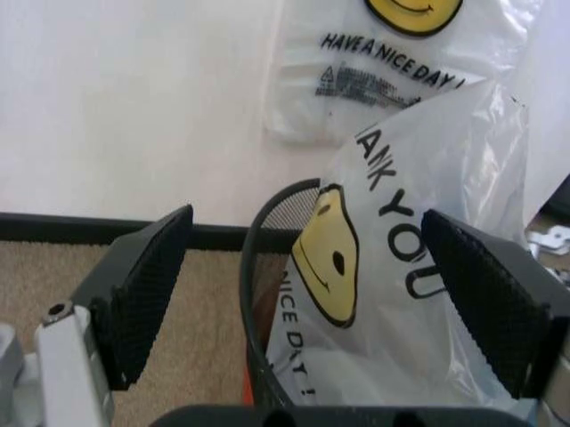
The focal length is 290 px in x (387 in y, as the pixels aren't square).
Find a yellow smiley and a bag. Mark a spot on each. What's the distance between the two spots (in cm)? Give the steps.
Yellow smiley: pixel (325, 249), depth ~ 27.2 cm
Bag: pixel (354, 61), depth ~ 41.4 cm
Gap across the image ~ 20.0 cm
Depth gap = 41.4 - 27.2 = 14.2 cm
Straight-line distance = sqrt(gap across the image**2 + depth gap**2) = sqrt(20.0**2 + 14.2**2) = 24.5 cm
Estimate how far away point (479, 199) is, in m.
0.18
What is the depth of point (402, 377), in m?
0.21
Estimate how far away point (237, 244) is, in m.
0.59
